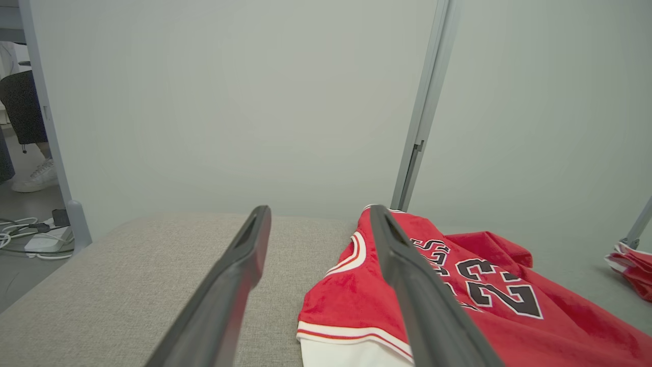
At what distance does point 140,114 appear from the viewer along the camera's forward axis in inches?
24.46

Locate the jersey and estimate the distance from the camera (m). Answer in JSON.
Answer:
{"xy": [458, 285], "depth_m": 0.310}

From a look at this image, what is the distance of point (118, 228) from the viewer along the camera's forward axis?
41.4 centimetres

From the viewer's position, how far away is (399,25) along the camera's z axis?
617 millimetres

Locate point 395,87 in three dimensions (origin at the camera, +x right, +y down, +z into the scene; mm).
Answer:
(186, -290, 673)

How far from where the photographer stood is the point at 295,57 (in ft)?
2.022

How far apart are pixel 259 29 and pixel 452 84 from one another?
533 mm

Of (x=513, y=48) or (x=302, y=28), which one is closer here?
(x=302, y=28)

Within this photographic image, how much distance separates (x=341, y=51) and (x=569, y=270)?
2.142ft

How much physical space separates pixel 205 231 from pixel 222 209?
34.9 cm

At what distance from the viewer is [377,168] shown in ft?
2.471

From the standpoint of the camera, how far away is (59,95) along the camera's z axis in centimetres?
58.2

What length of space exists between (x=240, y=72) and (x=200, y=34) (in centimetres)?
11.8

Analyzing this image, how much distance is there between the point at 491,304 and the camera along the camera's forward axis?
0.930 ft

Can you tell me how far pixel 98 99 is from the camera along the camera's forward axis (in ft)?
1.956

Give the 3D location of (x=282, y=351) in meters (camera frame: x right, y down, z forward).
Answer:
(-0.040, 0.143, 0.225)

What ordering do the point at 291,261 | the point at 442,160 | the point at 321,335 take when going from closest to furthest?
the point at 321,335 → the point at 291,261 → the point at 442,160

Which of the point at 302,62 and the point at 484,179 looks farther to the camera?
the point at 484,179
